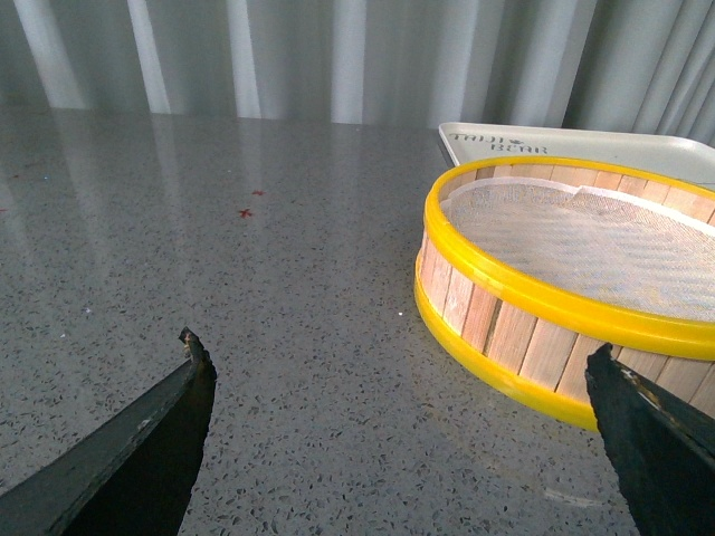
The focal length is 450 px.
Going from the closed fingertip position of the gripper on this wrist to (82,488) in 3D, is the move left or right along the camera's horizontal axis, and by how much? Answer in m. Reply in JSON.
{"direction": "left", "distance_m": 0.047}

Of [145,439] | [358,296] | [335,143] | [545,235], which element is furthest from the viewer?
[335,143]

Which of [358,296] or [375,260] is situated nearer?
[358,296]

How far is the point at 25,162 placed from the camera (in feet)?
1.614

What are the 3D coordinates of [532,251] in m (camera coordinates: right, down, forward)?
(0.122, -0.016, 0.309)

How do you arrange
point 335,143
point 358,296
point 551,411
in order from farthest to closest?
1. point 335,143
2. point 358,296
3. point 551,411

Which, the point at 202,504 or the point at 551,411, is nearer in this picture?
the point at 202,504

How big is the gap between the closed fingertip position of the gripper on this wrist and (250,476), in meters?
0.122

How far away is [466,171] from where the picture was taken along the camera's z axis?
338 millimetres

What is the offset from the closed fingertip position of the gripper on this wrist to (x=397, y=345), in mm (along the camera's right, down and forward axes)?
(15, 21, 164)

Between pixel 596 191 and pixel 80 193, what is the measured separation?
468 mm

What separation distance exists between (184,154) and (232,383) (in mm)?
394

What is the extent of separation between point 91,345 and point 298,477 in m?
0.149

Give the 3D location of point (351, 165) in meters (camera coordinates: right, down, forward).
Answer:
(-0.007, -0.130, 0.533)

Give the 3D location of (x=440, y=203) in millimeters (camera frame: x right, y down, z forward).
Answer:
(57, -49, 306)

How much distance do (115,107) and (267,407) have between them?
26.96 inches

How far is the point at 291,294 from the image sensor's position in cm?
30.3

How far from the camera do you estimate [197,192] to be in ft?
1.445

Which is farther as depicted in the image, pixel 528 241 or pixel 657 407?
pixel 528 241

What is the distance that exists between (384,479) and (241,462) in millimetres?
63

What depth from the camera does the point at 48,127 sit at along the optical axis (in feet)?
2.019

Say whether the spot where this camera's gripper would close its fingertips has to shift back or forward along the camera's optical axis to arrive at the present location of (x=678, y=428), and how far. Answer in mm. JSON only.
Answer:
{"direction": "back", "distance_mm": 27}

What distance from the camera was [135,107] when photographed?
0.707 metres

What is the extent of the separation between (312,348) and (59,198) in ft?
1.054

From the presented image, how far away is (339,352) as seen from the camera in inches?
10.13

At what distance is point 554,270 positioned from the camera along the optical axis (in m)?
0.290

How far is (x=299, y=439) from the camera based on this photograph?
0.206 meters
